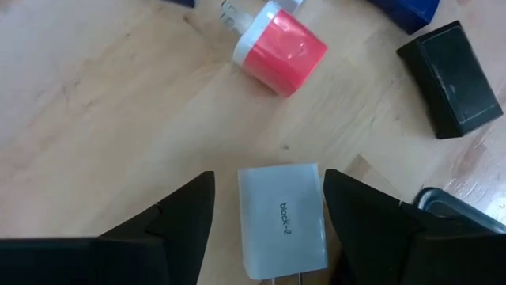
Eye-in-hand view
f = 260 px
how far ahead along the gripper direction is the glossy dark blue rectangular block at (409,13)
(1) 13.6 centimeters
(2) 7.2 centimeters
2
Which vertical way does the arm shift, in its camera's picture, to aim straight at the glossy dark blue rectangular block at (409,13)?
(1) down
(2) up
2
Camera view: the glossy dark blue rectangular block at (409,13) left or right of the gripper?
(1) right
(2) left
1
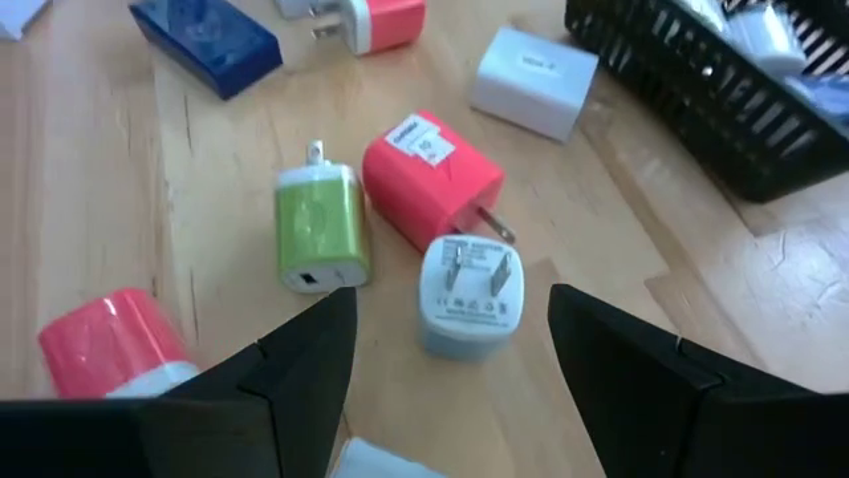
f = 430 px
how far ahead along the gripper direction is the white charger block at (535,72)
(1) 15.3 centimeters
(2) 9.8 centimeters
2
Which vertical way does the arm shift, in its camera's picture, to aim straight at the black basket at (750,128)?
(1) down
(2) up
2
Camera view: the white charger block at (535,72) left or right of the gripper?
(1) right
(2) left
1
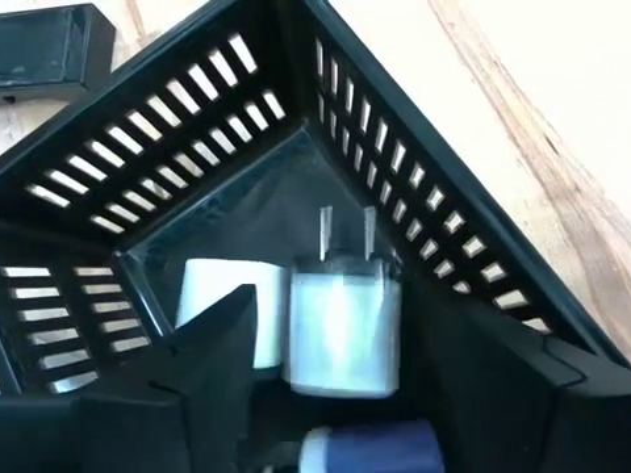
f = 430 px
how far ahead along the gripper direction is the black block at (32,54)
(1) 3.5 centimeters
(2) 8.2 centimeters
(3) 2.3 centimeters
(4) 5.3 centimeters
2
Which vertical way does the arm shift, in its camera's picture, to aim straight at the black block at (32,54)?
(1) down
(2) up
2
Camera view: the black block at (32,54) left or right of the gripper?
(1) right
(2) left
2
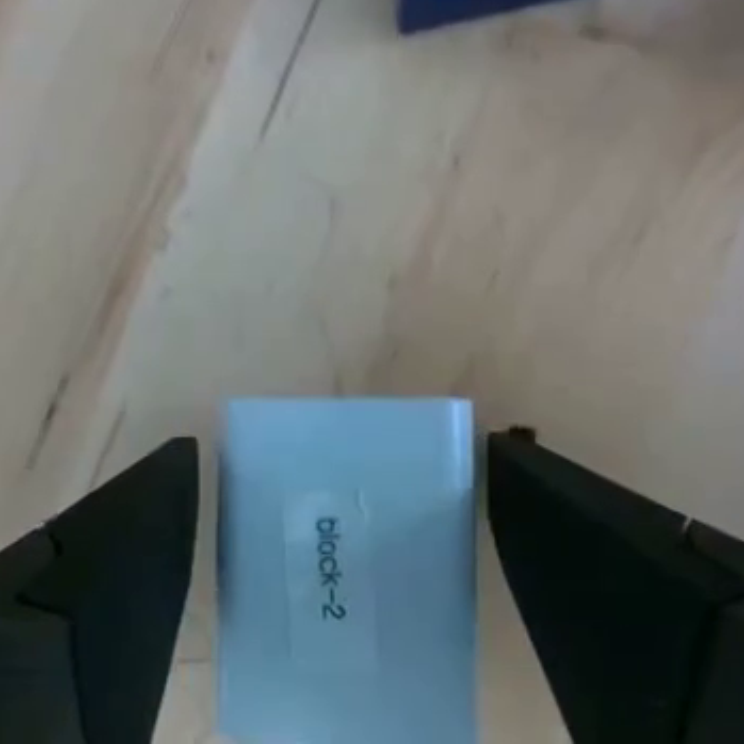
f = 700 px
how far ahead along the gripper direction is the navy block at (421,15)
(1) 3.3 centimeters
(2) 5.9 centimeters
1
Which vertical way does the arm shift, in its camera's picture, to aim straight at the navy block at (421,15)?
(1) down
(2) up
2
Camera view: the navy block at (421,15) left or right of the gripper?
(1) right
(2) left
1
